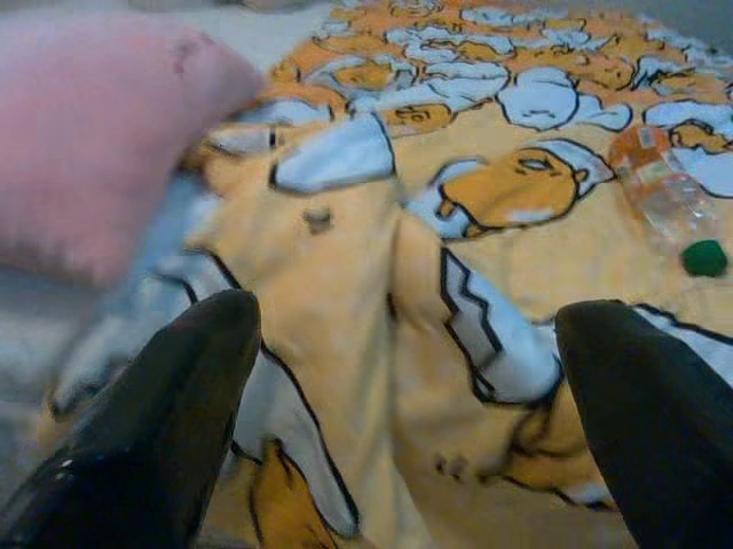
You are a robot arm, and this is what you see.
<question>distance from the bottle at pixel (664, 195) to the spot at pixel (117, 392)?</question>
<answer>Approx. 46.9 cm</answer>
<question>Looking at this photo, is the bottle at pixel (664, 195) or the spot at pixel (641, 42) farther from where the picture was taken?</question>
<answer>The spot at pixel (641, 42)</answer>
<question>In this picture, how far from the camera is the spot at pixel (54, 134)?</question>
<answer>Approx. 32.4 cm</answer>
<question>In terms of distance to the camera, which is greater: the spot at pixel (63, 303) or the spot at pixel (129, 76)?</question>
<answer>The spot at pixel (129, 76)</answer>
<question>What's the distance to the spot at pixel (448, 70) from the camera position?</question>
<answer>Approx. 75.2 cm</answer>
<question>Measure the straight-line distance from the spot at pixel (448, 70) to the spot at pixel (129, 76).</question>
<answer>Approx. 51.3 cm</answer>
